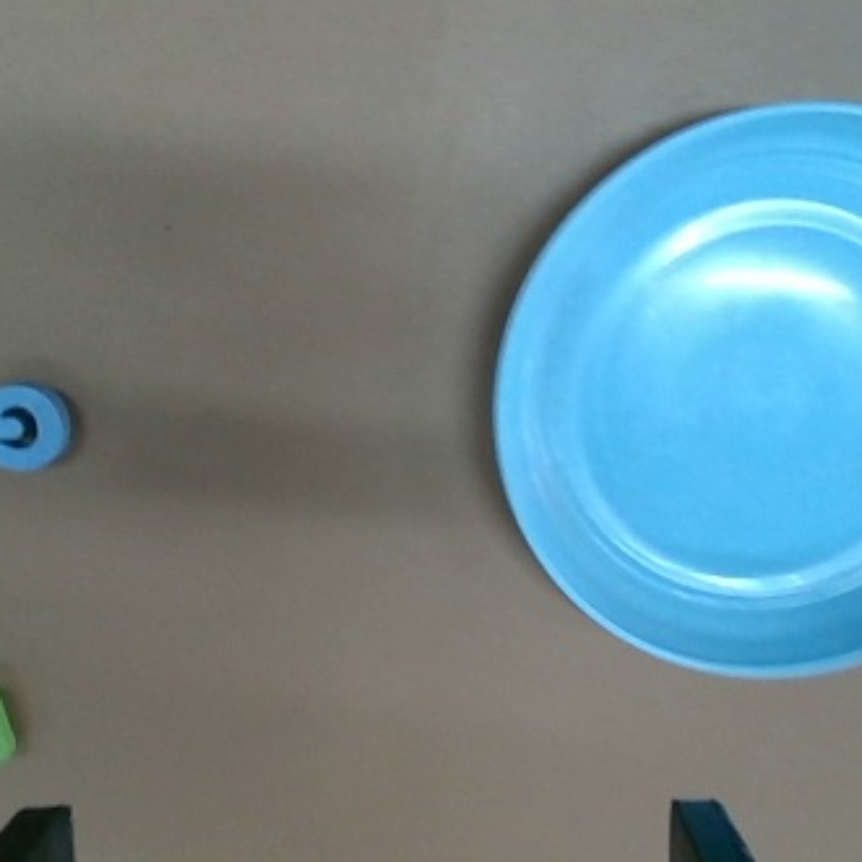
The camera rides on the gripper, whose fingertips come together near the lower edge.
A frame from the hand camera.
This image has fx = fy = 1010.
### Camera distance of the blue plate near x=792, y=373?
It's roughly 35.6 centimeters from the lens.

### Relative to the gripper's current aim, how far over and up or down is the blue plate?
13.8 centimeters right and 6.6 centimeters up to line up with the blue plate.

